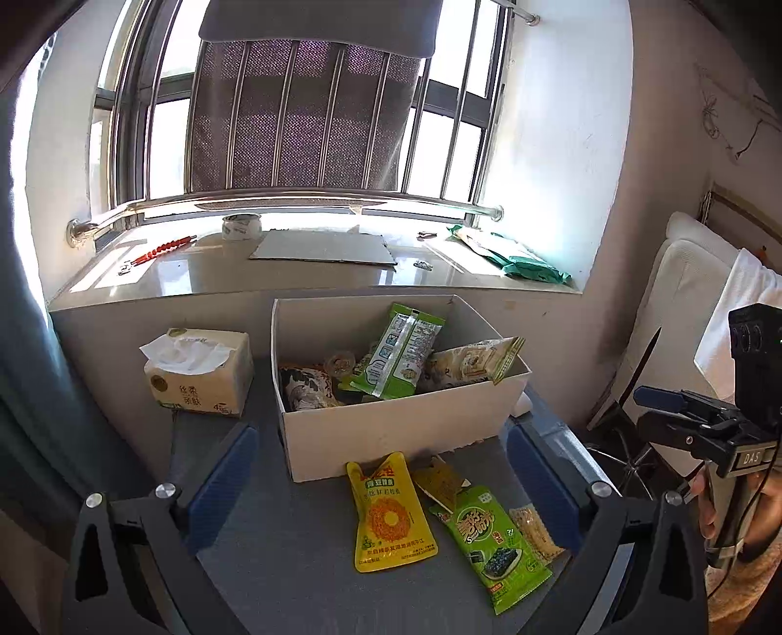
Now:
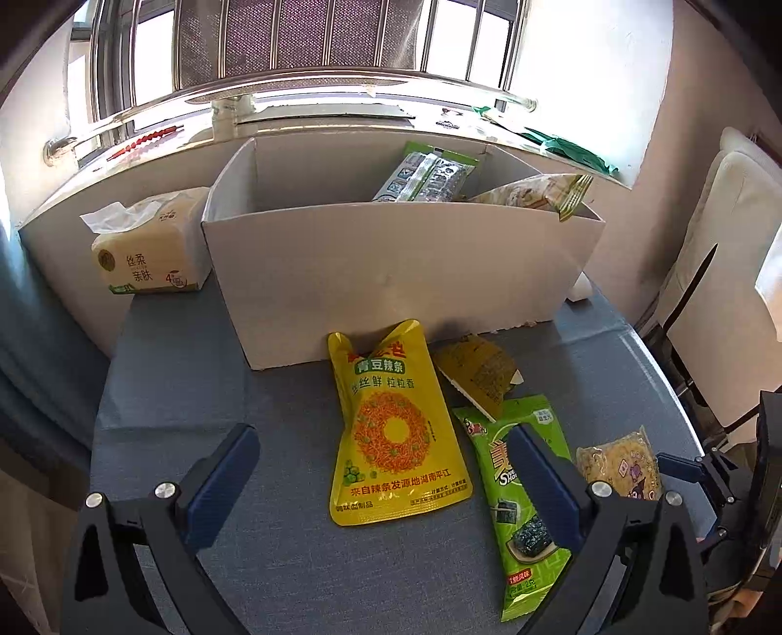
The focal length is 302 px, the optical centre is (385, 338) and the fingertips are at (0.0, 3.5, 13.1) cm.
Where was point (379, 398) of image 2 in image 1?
[381, 502]
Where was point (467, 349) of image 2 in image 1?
[433, 472]
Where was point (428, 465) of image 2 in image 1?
[410, 537]
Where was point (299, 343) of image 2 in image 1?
[328, 468]
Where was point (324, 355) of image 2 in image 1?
[343, 473]
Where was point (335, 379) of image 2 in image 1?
[352, 489]
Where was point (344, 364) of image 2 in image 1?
[358, 482]
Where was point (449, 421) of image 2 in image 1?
[422, 512]
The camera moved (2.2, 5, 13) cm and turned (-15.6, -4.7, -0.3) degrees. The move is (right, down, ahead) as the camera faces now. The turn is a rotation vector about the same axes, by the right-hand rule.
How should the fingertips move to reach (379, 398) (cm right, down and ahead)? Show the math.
In image 1: (381, 502)
Lens distortion: too large to triangulate
Depth ≈ 17.0 cm
Right of the camera = (x - centre x) · depth / focal length = (379 - 385) · 17.0 / 302 = -0.3 cm
Down from the camera = (y - centre y) · depth / focal length = (398 - 338) · 17.0 / 302 = 3.4 cm
Offset = (right, down, depth) - fingertips = (-0.3, 3.4, 17.0) - (0.0, 3.5, 13.1) = (-0.3, -0.1, 3.9) cm
Would closing now pinch that exact spot? no
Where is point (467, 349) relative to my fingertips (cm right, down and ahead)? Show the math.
In image 1: (433, 472)
Lens distortion: too large to triangulate
Depth ≈ 19.9 cm
Right of the camera = (x - centre x) · depth / focal length = (467 - 385) · 19.9 / 302 = 5.4 cm
Down from the camera = (y - centre y) · depth / focal length = (349 - 338) · 19.9 / 302 = 0.7 cm
Offset = (right, down, depth) - fingertips = (5.4, 0.7, 19.9) - (0.0, 3.5, 13.1) = (5.4, -2.8, 6.8) cm
Would closing now pinch that exact spot? no
